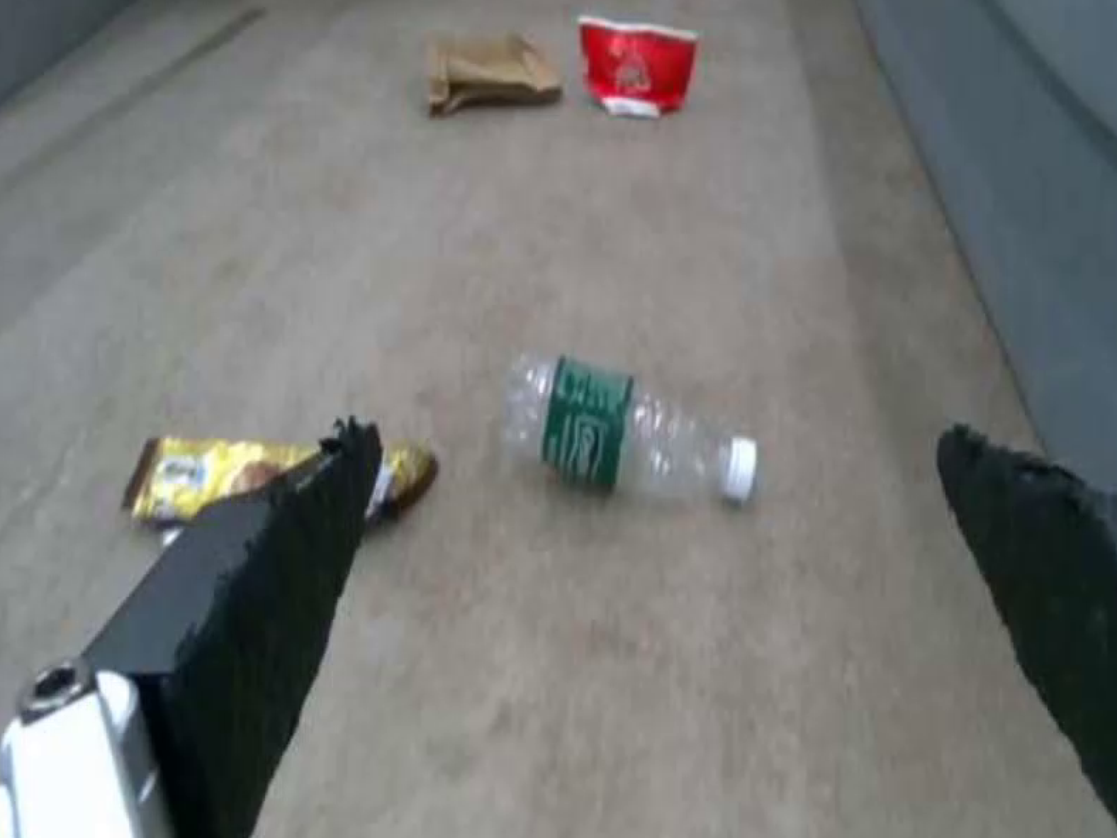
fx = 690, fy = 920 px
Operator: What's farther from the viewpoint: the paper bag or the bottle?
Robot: the paper bag
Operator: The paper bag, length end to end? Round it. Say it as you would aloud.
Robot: seventeen centimetres
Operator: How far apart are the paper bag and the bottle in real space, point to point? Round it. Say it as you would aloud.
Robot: sixty-three centimetres
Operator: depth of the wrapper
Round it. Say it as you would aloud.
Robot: forty-nine centimetres
